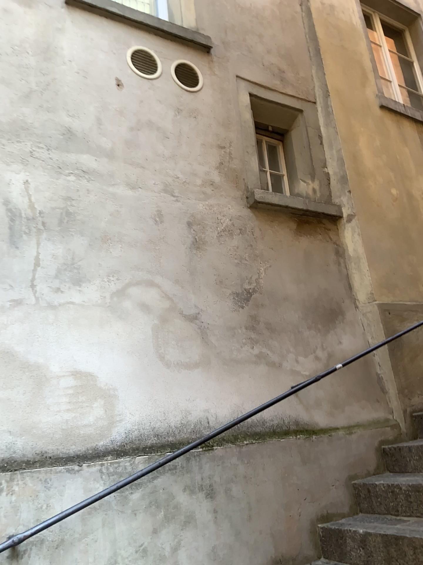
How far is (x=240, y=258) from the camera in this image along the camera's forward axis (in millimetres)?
3094

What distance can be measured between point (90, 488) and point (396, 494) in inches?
60.6

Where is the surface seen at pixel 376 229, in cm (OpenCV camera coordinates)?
(126, -39, 363)

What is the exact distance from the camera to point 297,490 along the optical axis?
97.7 inches

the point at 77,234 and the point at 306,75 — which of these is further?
the point at 306,75

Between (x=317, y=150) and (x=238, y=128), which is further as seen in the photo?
(x=317, y=150)

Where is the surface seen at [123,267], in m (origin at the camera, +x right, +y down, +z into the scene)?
(-0.50, -0.08, 2.65)

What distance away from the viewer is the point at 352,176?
12.1 ft

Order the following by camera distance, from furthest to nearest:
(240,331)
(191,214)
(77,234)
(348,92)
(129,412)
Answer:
(348,92), (191,214), (240,331), (77,234), (129,412)

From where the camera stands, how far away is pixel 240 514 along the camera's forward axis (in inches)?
90.0

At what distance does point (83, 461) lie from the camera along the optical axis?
2.07 m

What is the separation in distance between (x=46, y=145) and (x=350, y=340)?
2252 mm

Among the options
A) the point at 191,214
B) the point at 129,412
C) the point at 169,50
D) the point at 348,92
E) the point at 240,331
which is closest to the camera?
the point at 129,412

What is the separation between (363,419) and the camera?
291cm

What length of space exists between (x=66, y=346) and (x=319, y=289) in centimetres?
179

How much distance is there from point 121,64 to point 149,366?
199 centimetres

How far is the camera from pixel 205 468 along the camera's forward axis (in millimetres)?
2301

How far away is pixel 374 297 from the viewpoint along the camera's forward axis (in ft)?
11.0

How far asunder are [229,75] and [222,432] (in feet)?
8.57

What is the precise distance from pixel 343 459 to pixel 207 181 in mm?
1932

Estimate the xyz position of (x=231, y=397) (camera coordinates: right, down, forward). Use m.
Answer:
(0.10, 0.64, 2.60)

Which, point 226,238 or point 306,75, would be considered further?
point 306,75

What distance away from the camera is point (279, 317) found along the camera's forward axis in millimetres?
3027
